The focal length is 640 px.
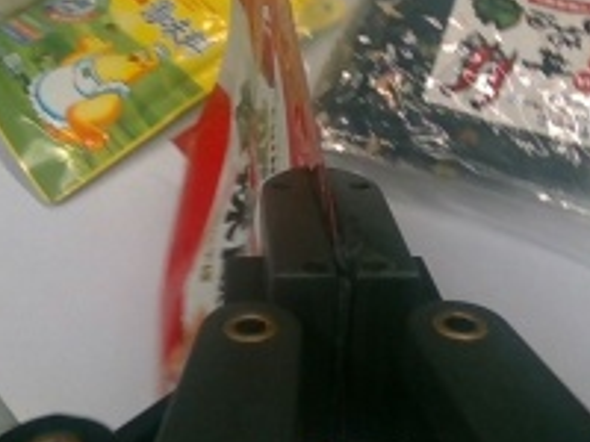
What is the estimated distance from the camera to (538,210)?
30.4cm

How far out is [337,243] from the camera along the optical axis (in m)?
0.088

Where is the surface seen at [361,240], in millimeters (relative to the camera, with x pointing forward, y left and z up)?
(89, -9, -2)

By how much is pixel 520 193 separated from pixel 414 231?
0.164 ft

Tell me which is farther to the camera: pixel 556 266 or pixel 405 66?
pixel 405 66

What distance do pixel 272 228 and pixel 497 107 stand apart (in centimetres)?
24.2

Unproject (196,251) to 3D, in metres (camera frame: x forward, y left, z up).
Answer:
(0.302, 0.047, -0.014)

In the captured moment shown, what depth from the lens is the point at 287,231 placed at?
0.299ft

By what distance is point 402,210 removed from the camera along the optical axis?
30.9 cm

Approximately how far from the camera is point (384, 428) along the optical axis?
0.275ft

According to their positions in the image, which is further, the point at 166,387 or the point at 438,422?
the point at 166,387

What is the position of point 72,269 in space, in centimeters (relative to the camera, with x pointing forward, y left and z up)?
(30.6, 10.7, -2.3)

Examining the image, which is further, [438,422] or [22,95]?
[22,95]

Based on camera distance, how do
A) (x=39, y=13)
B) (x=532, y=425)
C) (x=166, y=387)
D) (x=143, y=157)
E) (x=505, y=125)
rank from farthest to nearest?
(x=39, y=13)
(x=143, y=157)
(x=505, y=125)
(x=166, y=387)
(x=532, y=425)

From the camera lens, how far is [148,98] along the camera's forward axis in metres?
0.333

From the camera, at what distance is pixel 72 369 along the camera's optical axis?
11.12 inches

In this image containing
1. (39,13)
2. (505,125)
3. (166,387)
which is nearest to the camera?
(166,387)

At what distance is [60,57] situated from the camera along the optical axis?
345mm

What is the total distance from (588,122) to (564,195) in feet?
0.127

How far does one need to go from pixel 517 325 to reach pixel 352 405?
0.701ft

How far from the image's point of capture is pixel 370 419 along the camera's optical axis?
3.30 inches

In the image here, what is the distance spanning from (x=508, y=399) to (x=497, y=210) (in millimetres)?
256

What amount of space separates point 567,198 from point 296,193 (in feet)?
0.723
